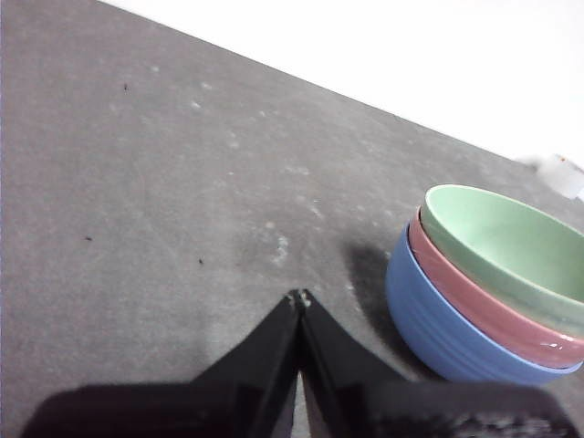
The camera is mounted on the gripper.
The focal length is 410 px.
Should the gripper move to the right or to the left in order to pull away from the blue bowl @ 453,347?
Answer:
Left.
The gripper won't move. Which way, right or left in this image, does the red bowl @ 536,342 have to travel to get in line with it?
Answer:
Left.
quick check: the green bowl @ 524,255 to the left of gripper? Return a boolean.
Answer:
False
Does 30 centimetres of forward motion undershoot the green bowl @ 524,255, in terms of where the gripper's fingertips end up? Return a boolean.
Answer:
False
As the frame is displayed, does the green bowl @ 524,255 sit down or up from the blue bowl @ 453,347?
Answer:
Up.
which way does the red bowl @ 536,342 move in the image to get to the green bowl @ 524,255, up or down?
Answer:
Up.
